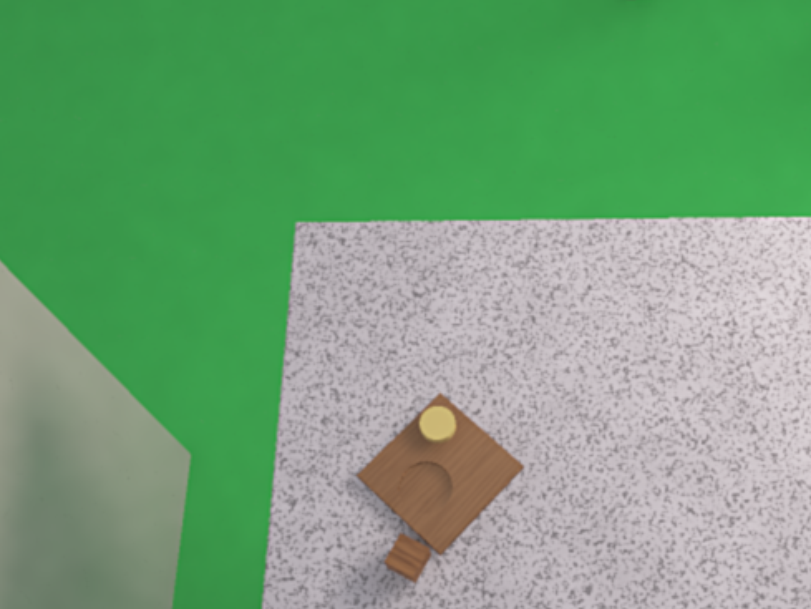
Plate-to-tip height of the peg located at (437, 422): 1.1 centimetres
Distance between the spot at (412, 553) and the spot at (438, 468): 8.9 centimetres
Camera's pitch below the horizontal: 63 deg
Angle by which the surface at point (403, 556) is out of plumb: 90 deg
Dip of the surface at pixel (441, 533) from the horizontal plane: 1 deg
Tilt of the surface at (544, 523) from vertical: 90 deg
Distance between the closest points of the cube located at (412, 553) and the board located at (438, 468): 0.5 centimetres
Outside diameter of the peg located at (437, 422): 3.2 centimetres
